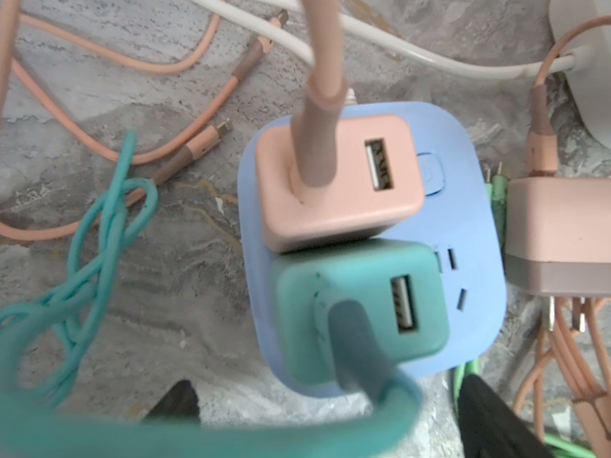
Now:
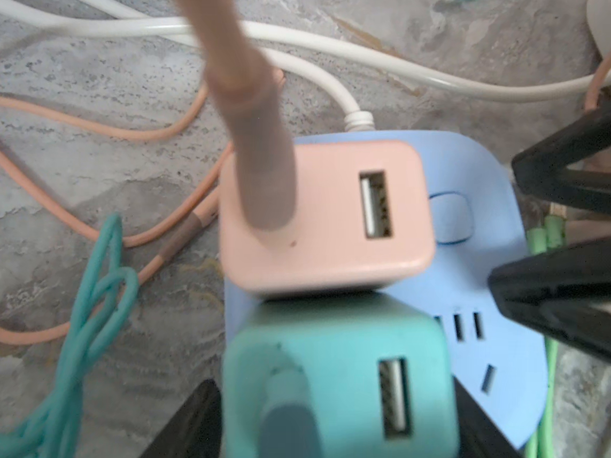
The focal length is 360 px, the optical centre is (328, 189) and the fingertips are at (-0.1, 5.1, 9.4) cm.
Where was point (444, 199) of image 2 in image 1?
[422, 158]
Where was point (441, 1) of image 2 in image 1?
out of view
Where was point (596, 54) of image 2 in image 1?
[552, 44]
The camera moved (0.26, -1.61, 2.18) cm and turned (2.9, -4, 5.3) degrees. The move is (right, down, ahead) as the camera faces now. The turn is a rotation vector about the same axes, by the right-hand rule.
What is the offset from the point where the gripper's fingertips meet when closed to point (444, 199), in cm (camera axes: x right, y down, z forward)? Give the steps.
In image 1: (422, 158)
Lens distortion: small, but non-square pixels can throw off triangulation
Estimated depth ~ 11.8 cm
Right of the camera = (x - centre x) * depth / focal length = (444 - 328) * 11.8 / 360 = 3.8 cm
Down from the camera = (y - centre y) * depth / focal length = (199 - 189) * 11.8 / 360 = 0.3 cm
Offset = (right, down, depth) - fingertips = (3.8, 0.3, 11.8) - (-0.1, 5.1, 9.4) = (3.9, -4.8, 2.4) cm
Is that point where the fingertips would close? no
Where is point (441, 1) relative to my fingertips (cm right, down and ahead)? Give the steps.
In image 1: out of view, so can't triangulate
Estimated depth ~ 17.2 cm
Right of the camera ~ 5.4 cm
Down from the camera ~ -8.4 cm
Offset = (right, down, depth) - fingertips = (5.4, -8.4, 17.2) - (-0.1, 5.1, 9.4) = (5.5, -13.5, 7.8) cm
Is that point where the fingertips would close? no
